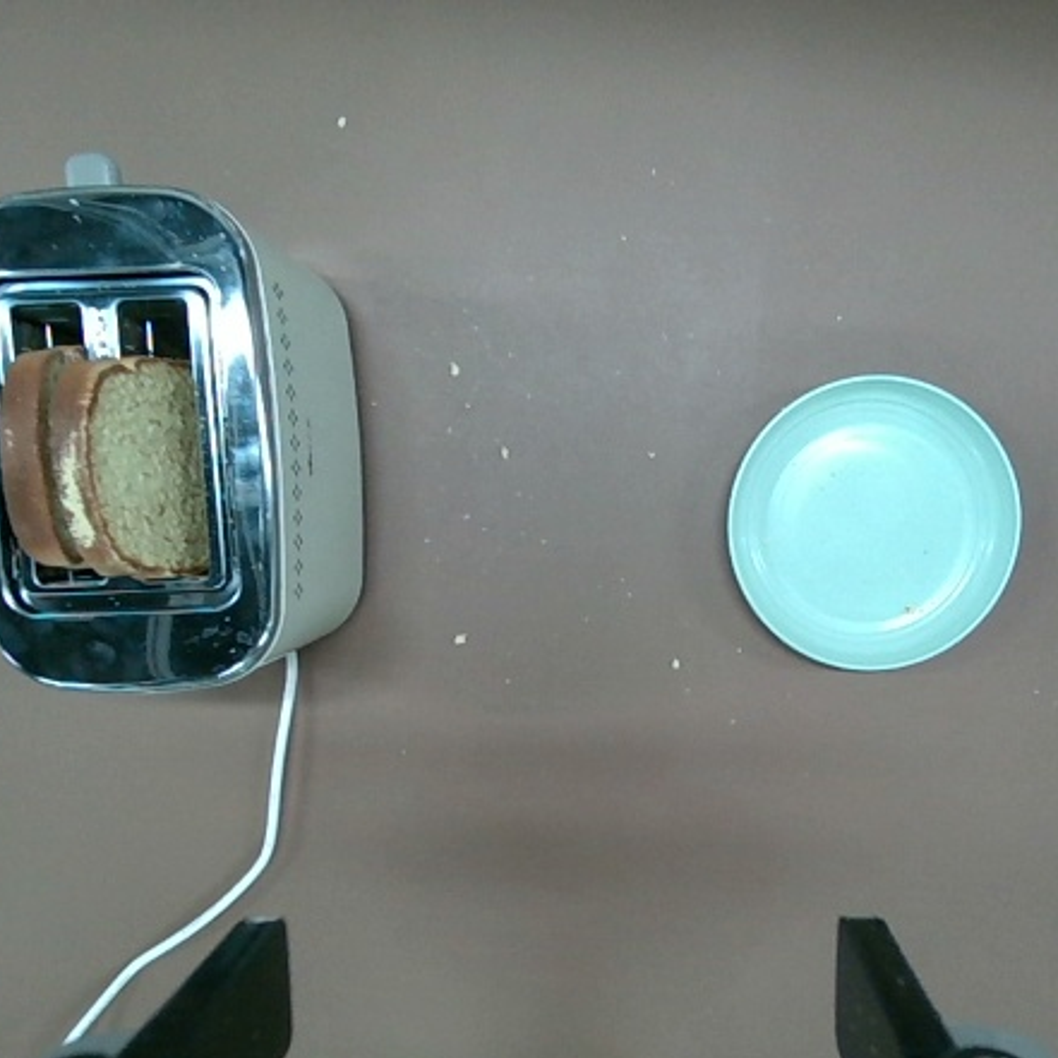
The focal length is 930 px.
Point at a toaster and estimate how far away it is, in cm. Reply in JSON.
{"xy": [106, 265], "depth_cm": 44.7}
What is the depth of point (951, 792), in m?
0.67
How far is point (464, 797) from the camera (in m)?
0.67
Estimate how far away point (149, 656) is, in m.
0.47
